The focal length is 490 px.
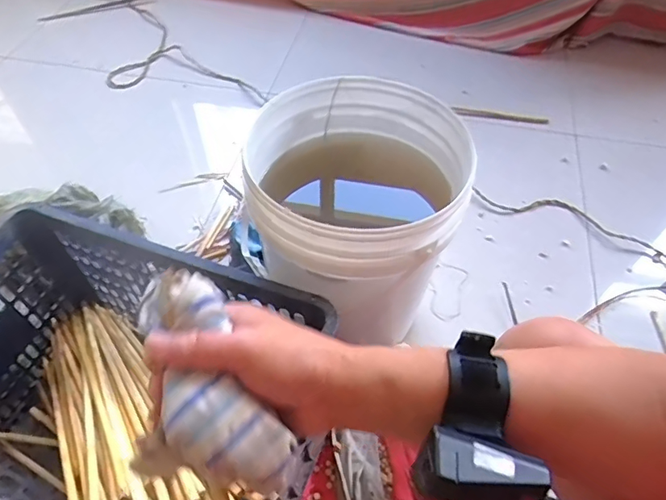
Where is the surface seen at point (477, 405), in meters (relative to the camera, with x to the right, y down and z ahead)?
(0.083, 0.089, 0.281)

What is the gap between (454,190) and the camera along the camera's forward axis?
0.704m

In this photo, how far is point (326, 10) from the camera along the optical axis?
1.594 meters

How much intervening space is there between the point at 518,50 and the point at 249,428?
4.937 ft

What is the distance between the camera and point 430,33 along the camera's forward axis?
4.825 ft

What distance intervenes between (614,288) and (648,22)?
0.913 meters

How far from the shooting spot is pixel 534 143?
49.27 inches

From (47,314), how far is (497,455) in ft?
2.496

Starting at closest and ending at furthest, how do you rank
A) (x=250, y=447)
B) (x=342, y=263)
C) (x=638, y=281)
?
(x=250, y=447) < (x=342, y=263) < (x=638, y=281)

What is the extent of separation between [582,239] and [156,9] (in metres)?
1.614

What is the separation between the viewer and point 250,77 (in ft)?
6.356

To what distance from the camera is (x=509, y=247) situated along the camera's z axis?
3.345 ft

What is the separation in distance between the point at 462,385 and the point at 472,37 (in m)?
1.469

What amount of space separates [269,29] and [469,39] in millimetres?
707

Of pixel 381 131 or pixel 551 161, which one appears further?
pixel 551 161

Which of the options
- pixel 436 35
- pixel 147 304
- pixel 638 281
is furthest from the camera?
pixel 436 35

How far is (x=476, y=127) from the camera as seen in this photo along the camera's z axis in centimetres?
128.8

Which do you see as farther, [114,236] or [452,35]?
[452,35]

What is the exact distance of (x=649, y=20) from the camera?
1.418 metres

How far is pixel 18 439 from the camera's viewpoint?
76.6cm

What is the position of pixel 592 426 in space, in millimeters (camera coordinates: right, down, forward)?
(147, 100, 276)

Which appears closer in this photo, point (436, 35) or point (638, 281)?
point (638, 281)

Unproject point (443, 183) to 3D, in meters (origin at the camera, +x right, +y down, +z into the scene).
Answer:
(0.172, -0.104, 0.759)
